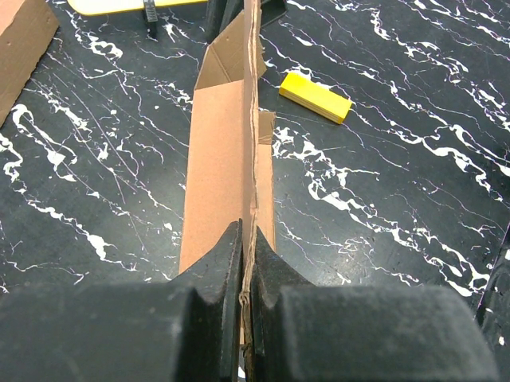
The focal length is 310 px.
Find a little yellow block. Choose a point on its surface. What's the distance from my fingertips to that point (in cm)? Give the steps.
Where the fingertips would meet: at (245, 232), depth ≈ 14.9 cm
Little yellow block: at (296, 87), depth ≈ 38.3 cm
Forward = object depth − fingertip depth = 38.3 − 14.9 = 23.4 cm
Right of the fingertips ≈ 6.0 cm
Down from the fingertips ≈ -14.8 cm
Distance = √(forward² + right² + down²) = √(23.4² + 6.0² + (-14.8)²) = 28.3 cm
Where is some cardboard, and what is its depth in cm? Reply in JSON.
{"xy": [29, 24], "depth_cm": 35.1}
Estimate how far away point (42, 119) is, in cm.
34.5
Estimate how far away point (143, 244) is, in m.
0.31
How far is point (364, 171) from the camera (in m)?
0.37
